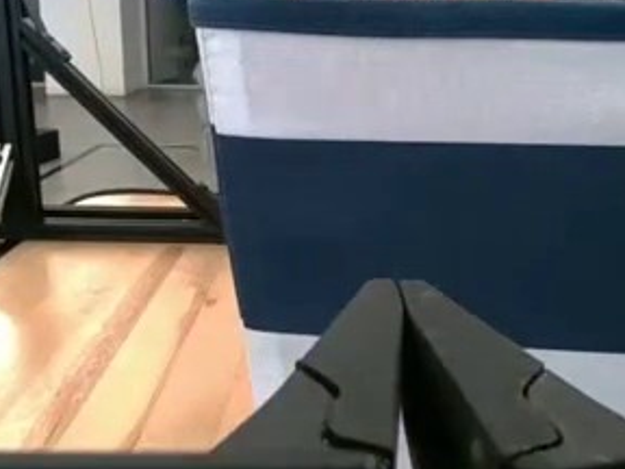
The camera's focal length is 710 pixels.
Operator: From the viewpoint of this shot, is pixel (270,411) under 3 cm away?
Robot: no
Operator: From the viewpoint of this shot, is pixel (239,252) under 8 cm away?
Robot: no
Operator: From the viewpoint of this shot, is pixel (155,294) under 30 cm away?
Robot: no
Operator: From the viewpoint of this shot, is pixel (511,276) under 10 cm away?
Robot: no
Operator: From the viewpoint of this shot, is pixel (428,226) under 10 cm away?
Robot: no
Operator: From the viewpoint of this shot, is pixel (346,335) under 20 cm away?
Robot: yes
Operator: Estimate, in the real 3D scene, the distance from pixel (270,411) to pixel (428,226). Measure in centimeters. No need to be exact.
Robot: 13
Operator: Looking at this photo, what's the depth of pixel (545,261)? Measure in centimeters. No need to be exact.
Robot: 19
